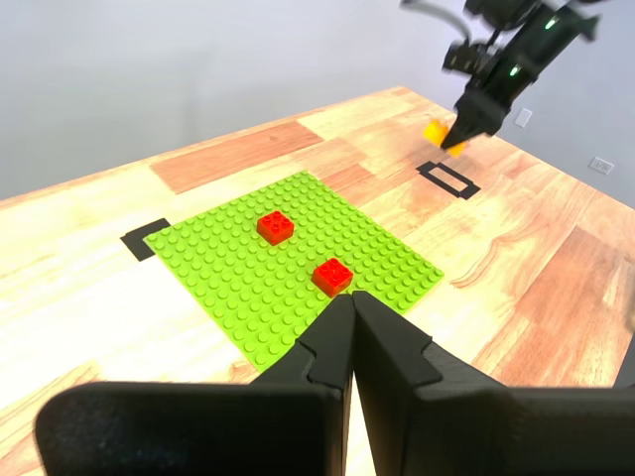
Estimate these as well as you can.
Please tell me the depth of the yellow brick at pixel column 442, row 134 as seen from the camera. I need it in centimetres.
59.2 cm
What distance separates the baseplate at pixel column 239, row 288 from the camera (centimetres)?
40.5 cm
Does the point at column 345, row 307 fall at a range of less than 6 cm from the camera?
No
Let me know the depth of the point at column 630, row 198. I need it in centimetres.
226.5 cm
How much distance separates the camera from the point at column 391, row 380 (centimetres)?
6.8 cm
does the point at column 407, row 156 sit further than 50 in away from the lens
No
